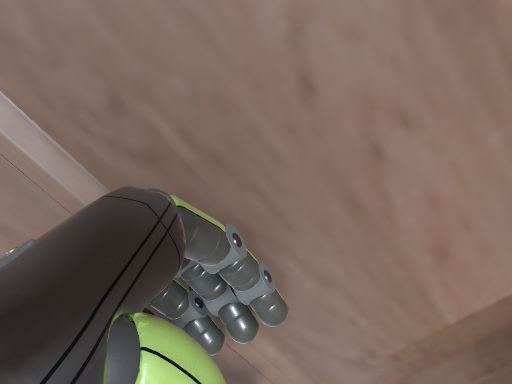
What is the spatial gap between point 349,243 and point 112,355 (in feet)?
0.490

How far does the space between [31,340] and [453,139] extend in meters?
0.177

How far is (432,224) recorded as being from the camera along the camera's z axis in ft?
0.707

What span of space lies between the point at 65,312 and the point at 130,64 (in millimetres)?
110

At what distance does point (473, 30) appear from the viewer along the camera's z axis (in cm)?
16.9

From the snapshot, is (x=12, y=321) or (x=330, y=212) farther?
(x=330, y=212)

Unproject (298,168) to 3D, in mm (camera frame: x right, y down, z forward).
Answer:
(19, -10, 194)

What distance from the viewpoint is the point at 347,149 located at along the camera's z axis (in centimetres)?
19.1

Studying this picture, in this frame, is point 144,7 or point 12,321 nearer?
point 12,321

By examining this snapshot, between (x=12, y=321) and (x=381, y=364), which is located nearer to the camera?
(x=12, y=321)

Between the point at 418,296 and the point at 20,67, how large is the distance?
0.218 metres

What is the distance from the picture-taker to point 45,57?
16.6 centimetres

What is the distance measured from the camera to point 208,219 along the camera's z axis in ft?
0.543

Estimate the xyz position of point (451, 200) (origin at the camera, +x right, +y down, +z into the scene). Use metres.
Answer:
(0.092, 0.004, 0.209)

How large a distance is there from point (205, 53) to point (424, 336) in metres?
0.201

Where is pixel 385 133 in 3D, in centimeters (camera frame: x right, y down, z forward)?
(5.5, -2.5, 18.9)

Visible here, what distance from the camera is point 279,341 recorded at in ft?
0.863

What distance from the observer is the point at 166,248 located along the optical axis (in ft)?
0.401

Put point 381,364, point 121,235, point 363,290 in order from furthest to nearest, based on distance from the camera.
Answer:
1. point 381,364
2. point 363,290
3. point 121,235

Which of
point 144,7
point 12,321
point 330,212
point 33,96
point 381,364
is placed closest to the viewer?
point 12,321

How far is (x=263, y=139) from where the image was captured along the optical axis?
0.186 meters

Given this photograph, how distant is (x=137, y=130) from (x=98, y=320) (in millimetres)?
108

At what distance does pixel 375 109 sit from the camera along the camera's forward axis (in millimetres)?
183
